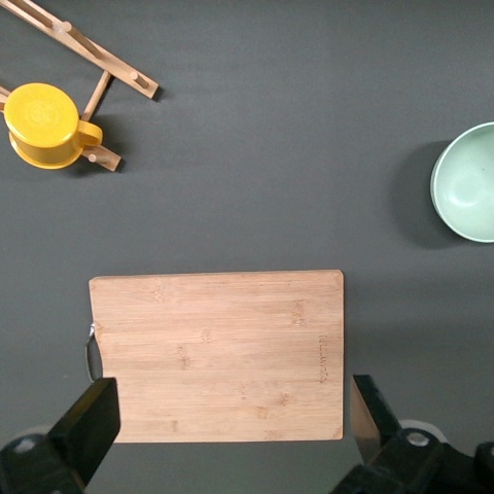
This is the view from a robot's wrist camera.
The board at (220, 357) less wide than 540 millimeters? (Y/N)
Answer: Y
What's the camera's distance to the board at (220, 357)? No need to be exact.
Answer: In this image, the depth of the board at (220, 357) is roughly 53 centimeters.
